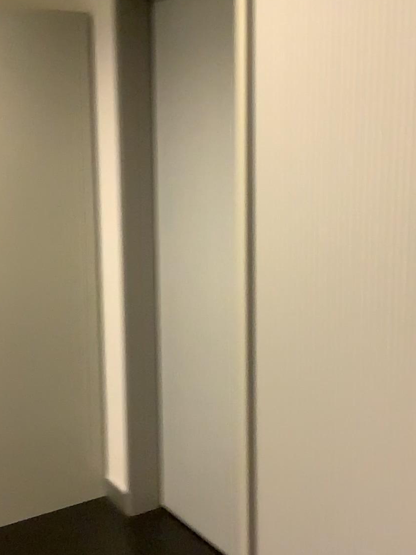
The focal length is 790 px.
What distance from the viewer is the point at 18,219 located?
2.86 m

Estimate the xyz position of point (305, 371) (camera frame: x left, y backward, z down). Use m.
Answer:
(-0.18, -1.45, 0.17)

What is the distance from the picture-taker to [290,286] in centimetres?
146

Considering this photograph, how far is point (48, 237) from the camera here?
294cm

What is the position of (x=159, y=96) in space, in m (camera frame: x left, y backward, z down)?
(0.17, -2.80, -0.64)

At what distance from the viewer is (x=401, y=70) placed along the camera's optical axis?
1171 millimetres

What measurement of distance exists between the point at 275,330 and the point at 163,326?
1.47 m

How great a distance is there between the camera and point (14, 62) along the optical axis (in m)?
2.76

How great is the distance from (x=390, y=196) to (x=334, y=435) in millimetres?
442

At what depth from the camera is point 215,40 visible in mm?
2476

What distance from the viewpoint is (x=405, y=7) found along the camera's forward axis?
1.15 metres

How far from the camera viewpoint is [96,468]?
321 cm

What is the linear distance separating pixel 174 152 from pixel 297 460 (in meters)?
1.51

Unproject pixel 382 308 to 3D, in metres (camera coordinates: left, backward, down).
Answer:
(-0.28, -1.27, 0.05)

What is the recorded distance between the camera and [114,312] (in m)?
3.01
